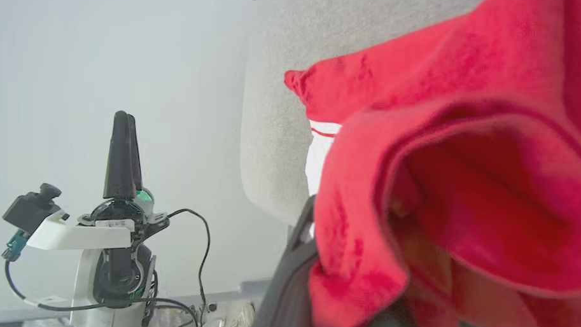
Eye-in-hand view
Query: In terms of depth, which comes first from the camera: the spot at pixel <102, 311> or the spot at pixel <252, 150>?
Result: Between the spot at pixel <102, 311> and the spot at pixel <252, 150>, the lens is nearest to the spot at pixel <102, 311>.
Query: Range to the spot at pixel <268, 76>?
Result: The spot at pixel <268, 76> appears at a camera distance of 51.8cm.
Query: how far is the spot at pixel <131, 325> from the spot at pixel <86, 312> in real life
Result: Between the spot at pixel <86, 312> and the spot at pixel <131, 325>, the distance is 4.6cm.
Query: What's the distance from my viewpoint to the spot at pixel <272, 170>?
Result: The spot at pixel <272, 170> sits 47.8cm from the camera.
Query: For this image, determine the depth of the spot at pixel <86, 312>.
Result: The camera's distance to the spot at pixel <86, 312> comes out to 33.6cm.
Query: Seen from the camera, which is farther off, the spot at pixel <131, 325> or the spot at pixel <271, 112>?
Result: In terms of distance to the camera, between the spot at pixel <131, 325> and the spot at pixel <271, 112> the larger belongs to the spot at pixel <271, 112>.
